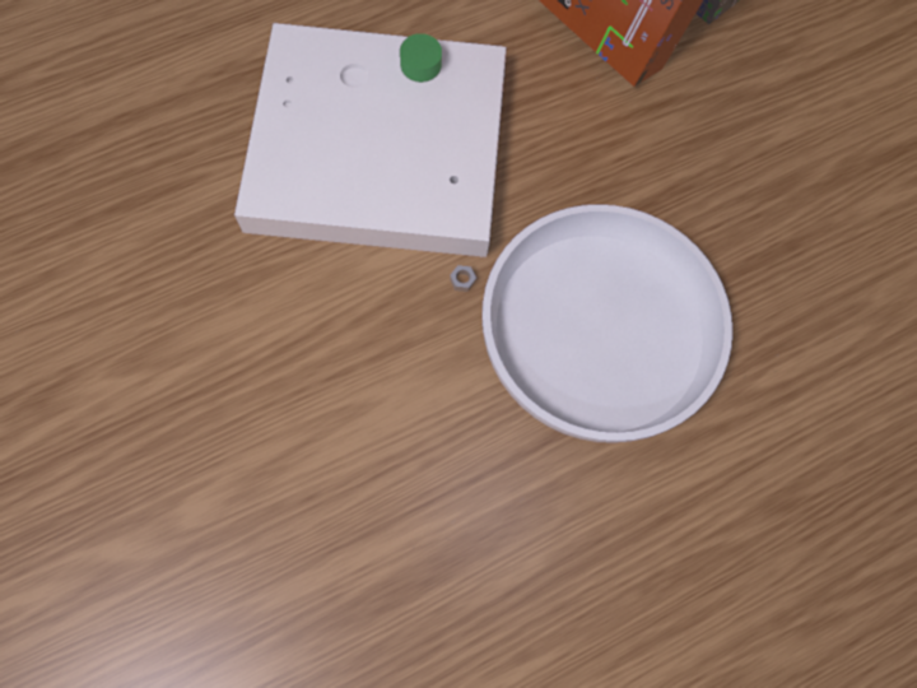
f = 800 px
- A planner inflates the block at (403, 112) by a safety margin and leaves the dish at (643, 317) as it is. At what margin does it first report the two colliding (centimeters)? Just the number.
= 1.0
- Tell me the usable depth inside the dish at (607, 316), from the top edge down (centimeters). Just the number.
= 2.1
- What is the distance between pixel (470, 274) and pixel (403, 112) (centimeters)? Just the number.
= 10.5
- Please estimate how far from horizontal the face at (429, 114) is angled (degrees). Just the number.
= 0
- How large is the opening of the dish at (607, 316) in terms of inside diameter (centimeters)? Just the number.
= 12.7
